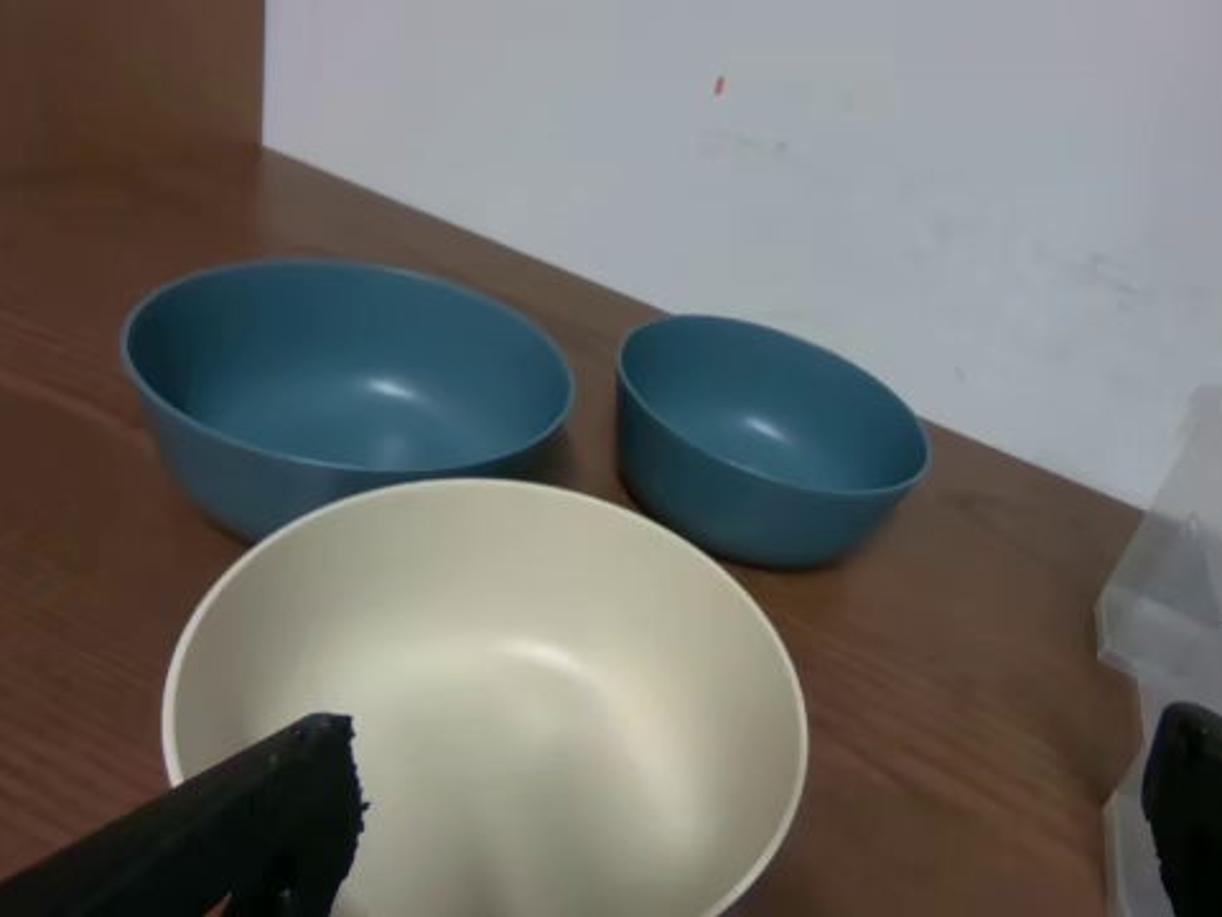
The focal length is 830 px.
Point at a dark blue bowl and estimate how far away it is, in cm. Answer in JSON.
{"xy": [337, 378], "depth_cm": 40.1}
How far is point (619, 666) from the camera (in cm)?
29.8
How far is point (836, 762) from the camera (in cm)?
32.0
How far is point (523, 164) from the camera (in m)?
0.606
